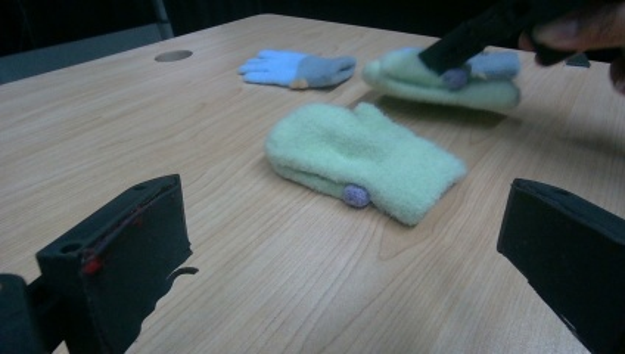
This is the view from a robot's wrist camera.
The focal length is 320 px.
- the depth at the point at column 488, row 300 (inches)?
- About 5.3 in.
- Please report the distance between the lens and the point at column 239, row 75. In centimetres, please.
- About 35.6 cm.
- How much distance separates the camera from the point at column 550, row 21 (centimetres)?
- About 18.5 cm.
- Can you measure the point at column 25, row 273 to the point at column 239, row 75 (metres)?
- About 0.264 m.
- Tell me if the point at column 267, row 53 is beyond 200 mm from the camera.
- Yep.
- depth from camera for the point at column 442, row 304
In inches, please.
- About 5.3 in.
